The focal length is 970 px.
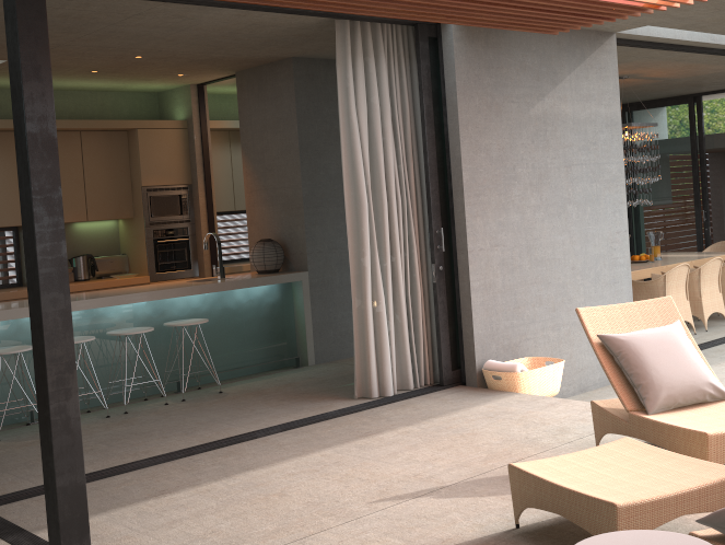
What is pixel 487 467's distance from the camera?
5.46 m

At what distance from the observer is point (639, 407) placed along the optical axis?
5280 mm

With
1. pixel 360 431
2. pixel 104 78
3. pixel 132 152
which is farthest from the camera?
pixel 132 152

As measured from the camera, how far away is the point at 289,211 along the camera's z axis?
947 centimetres

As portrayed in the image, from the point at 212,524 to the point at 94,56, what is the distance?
16.4 feet

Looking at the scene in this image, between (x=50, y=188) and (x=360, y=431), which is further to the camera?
(x=360, y=431)

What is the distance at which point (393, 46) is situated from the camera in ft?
25.2

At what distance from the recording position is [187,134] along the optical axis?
10.8 m

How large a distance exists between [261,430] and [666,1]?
4132 millimetres

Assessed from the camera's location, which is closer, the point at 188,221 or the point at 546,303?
the point at 546,303

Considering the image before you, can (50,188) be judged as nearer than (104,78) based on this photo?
Yes

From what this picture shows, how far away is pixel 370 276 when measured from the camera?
750 centimetres

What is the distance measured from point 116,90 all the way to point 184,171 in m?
1.17

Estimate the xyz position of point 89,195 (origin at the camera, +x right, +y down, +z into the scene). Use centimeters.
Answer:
(-286, -82, 1033)

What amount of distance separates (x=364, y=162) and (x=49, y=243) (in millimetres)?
3861

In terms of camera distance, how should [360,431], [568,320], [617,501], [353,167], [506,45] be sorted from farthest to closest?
[568,320] > [506,45] > [353,167] > [360,431] > [617,501]

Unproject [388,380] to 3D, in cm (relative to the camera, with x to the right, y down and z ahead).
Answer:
(21, 83, 754)

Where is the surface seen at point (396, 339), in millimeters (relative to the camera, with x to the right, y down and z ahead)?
(274, 534, 7743)

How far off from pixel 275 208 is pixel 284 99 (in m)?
1.09

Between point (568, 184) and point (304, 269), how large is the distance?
266cm

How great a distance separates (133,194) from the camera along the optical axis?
418 inches

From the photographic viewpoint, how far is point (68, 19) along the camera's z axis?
6.88m

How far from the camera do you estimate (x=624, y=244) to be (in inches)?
354
